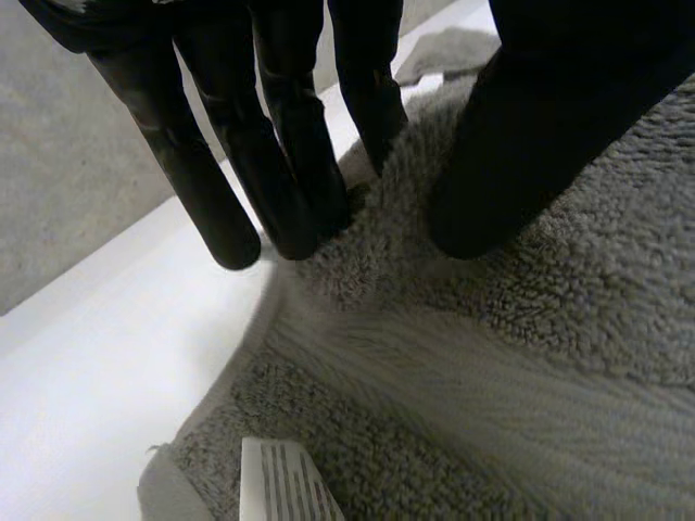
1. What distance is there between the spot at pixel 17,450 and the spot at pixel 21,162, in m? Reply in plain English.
In the real scene, the spot at pixel 17,450 and the spot at pixel 21,162 are separated by 0.375 m, point to point.
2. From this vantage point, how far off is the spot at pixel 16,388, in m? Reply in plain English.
The distance between the lens and the spot at pixel 16,388 is 0.267 m.
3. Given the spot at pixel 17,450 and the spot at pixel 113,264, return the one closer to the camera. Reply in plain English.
Between the spot at pixel 17,450 and the spot at pixel 113,264, the one closer to the camera is the spot at pixel 17,450.
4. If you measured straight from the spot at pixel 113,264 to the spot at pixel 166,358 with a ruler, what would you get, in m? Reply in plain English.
Measured in 3D, the distance from the spot at pixel 113,264 to the spot at pixel 166,358 is 0.244 m.
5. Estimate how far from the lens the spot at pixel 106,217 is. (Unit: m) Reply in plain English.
In this image, the depth of the spot at pixel 106,217 is roughly 0.512 m.
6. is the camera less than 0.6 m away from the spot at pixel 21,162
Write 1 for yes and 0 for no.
1
